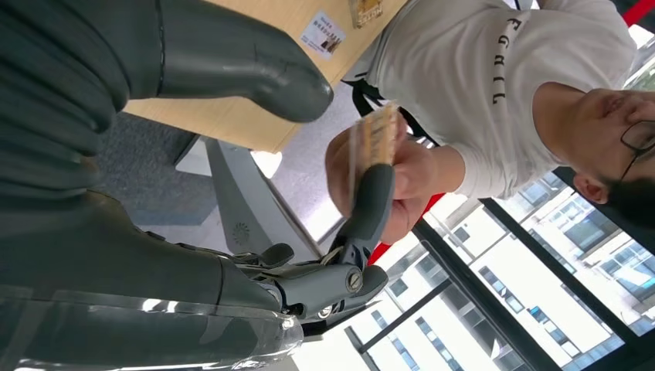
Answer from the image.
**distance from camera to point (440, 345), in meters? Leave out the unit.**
3.280

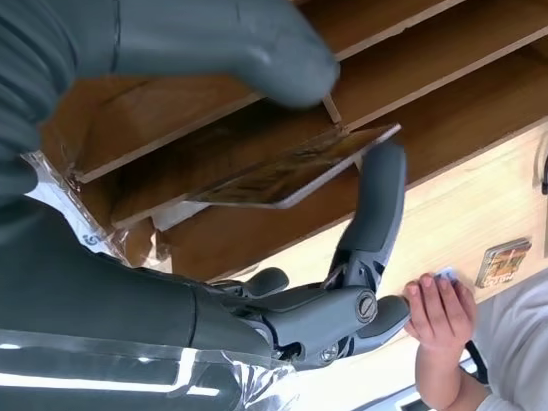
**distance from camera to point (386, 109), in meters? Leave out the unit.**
0.169

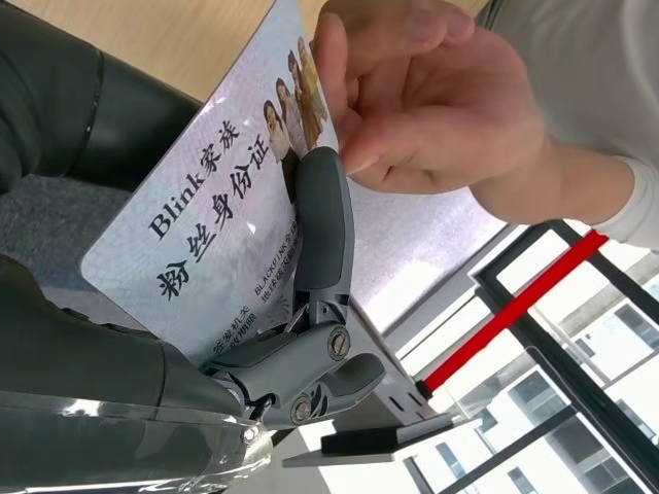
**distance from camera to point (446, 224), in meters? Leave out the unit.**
2.731

